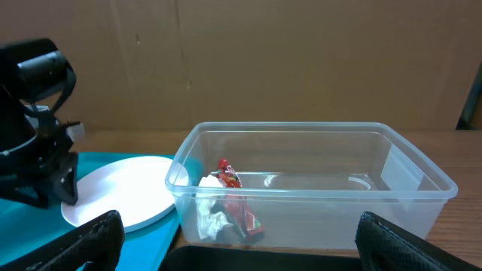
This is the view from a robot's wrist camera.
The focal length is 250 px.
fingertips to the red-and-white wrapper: 17 centimeters
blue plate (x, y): blue plate not visible
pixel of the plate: 125,196
